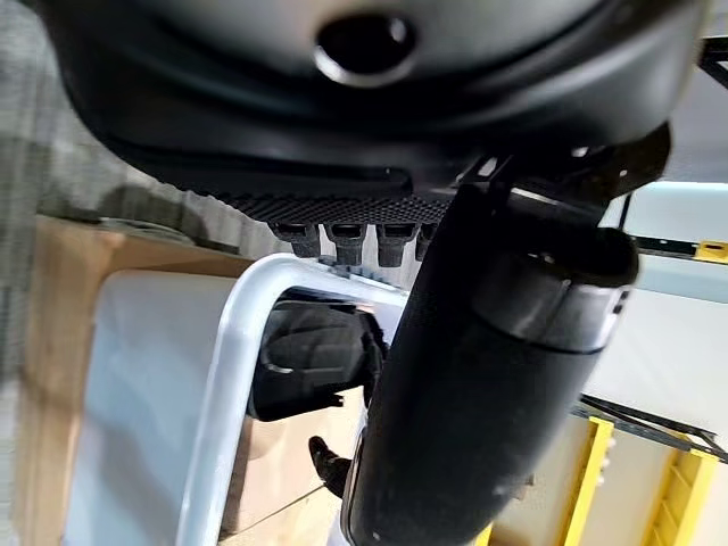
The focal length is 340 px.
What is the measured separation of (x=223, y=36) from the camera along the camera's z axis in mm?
41

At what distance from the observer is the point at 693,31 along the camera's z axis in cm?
3.9

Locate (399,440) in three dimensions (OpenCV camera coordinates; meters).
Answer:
(0.005, 0.034, 0.078)

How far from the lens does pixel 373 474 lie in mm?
87

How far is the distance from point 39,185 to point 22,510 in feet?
1.571

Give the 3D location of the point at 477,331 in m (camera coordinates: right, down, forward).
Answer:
(0.018, 0.008, 0.063)

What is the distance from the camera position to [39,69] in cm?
44.4

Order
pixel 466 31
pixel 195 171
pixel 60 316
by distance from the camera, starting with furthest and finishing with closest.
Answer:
pixel 60 316 → pixel 195 171 → pixel 466 31

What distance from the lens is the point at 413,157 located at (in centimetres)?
5.4

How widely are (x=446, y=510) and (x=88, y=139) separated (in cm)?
67.1

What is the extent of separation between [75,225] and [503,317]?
0.595 metres

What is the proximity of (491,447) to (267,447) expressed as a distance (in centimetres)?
38.4

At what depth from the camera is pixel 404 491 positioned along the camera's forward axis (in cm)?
8.2

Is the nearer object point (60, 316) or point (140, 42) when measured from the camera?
point (140, 42)

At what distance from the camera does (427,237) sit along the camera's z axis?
11.8 cm

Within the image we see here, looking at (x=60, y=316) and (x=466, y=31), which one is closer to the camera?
(x=466, y=31)

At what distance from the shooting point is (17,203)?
457mm

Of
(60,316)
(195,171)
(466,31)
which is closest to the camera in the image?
(466,31)

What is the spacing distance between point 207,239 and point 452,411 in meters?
0.719

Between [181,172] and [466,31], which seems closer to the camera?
[466,31]

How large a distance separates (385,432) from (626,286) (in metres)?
0.057

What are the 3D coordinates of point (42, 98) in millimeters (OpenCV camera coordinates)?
(-444, -252, 454)

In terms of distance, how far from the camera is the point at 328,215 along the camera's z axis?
0.282ft
